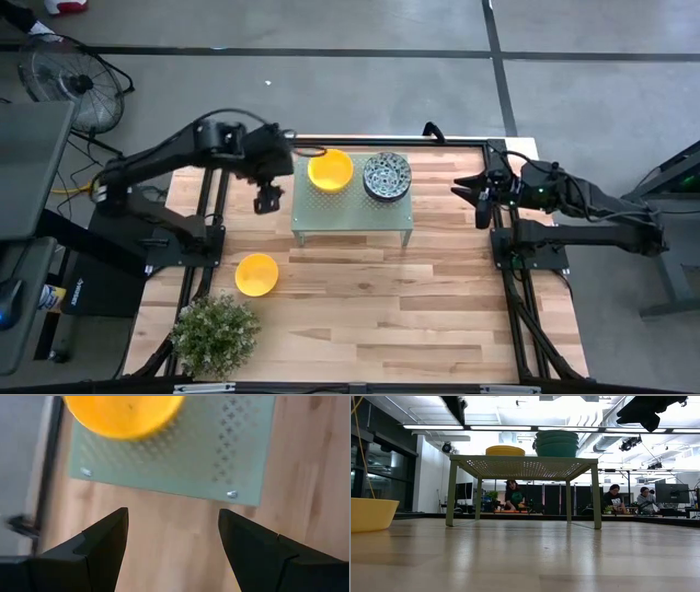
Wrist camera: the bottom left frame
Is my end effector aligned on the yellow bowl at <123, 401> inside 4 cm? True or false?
False.
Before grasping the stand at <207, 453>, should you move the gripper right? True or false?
True.
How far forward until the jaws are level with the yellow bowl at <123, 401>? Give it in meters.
0.131 m.
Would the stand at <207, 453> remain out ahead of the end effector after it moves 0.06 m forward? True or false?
True.
